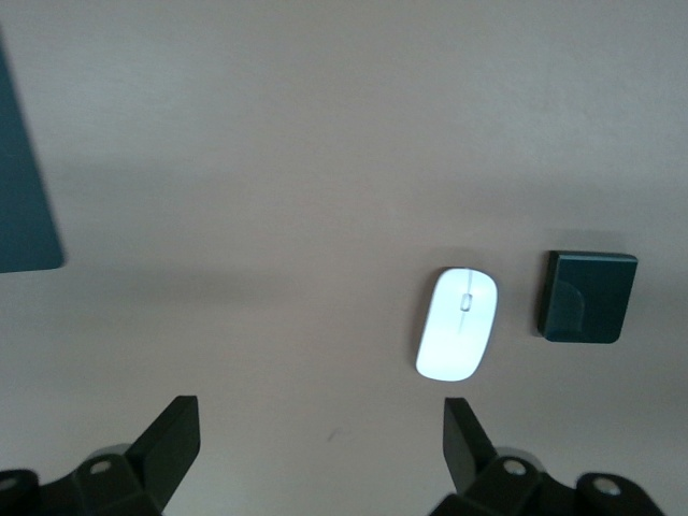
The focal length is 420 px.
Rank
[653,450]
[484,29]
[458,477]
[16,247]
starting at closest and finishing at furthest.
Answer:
[458,477]
[484,29]
[16,247]
[653,450]

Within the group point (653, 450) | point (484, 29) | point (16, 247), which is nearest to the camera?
point (484, 29)

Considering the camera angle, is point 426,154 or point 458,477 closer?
point 458,477

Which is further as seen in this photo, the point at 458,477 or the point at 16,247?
the point at 16,247

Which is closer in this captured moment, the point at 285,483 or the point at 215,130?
the point at 215,130

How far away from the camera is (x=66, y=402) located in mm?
416

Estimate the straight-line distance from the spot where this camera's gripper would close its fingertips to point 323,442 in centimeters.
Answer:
29.1

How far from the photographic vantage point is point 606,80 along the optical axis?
1.088 ft

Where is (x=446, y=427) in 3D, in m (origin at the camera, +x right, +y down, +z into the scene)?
(0.036, 0.059, 0.150)

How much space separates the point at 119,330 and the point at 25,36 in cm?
25.4

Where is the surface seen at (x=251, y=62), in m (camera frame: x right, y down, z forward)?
(-0.077, -0.159, 0.329)

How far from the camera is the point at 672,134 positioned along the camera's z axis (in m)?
0.343

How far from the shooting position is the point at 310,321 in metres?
0.391

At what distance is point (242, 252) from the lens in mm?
372

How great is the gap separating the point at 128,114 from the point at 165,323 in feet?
0.611

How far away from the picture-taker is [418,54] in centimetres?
32.7

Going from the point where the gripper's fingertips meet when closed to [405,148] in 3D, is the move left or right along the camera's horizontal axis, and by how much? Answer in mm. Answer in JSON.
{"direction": "right", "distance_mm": 59}

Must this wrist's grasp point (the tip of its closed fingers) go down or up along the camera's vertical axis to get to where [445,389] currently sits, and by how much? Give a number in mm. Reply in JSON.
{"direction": "down", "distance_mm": 63}

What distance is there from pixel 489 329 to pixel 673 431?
9.63 inches

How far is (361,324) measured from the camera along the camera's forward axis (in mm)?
391

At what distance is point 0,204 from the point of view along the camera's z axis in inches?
14.17

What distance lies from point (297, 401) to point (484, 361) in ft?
0.616

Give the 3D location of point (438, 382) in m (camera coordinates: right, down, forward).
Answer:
(0.089, 0.117, 0.408)

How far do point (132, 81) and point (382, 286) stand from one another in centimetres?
26.9

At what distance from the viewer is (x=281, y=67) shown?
1.082ft

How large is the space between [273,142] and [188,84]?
3.18 inches

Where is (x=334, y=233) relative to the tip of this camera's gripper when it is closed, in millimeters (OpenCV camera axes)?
(-1, -88, 203)
